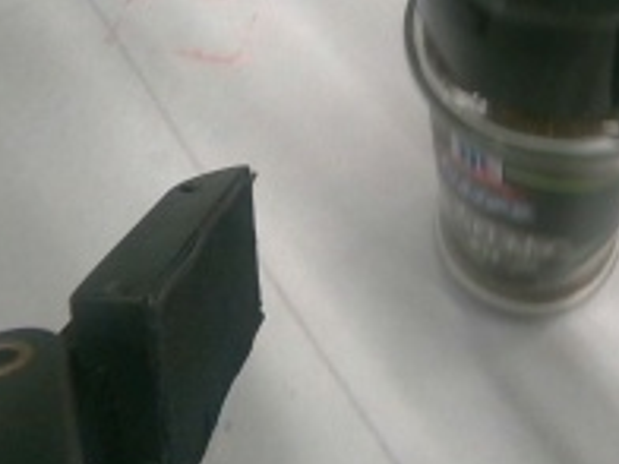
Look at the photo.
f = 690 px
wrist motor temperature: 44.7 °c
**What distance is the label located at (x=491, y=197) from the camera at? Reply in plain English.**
Roughly 104 mm from the viewpoint.

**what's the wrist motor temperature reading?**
it's reading 44.7 °c.

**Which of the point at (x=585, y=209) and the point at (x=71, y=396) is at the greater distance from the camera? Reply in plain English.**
The point at (x=585, y=209) is deeper.

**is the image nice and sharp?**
no, it's pretty blurry and grainy.

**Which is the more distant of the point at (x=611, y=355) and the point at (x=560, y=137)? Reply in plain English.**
The point at (x=611, y=355) lies farther out.

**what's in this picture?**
a small clear jar with a black lid and a label stands on a whitish surface with a thin line and faint red marks, and a dark gripper finger is at the lower left.

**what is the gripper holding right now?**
nothing that i can see

